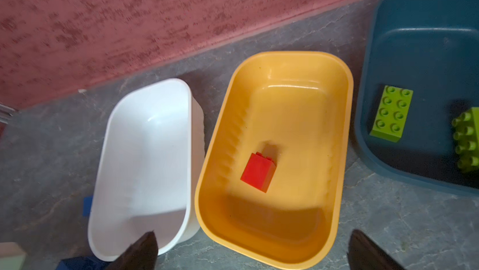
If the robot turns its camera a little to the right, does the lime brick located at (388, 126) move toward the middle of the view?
yes
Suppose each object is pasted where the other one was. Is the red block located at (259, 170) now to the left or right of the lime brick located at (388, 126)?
right
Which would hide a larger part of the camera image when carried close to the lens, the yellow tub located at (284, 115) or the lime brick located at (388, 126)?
the yellow tub
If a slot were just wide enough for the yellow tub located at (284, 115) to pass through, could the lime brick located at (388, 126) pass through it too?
yes
